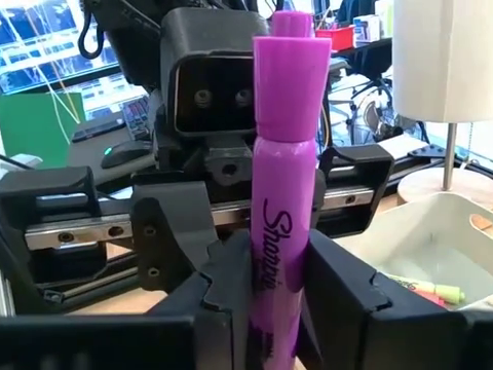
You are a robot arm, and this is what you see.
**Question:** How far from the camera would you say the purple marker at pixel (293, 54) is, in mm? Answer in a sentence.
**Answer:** The range from the camera to the purple marker at pixel (293, 54) is 71 millimetres.

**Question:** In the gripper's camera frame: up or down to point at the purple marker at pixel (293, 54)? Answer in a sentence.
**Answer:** In the gripper's camera frame, the direction toward the purple marker at pixel (293, 54) is up.

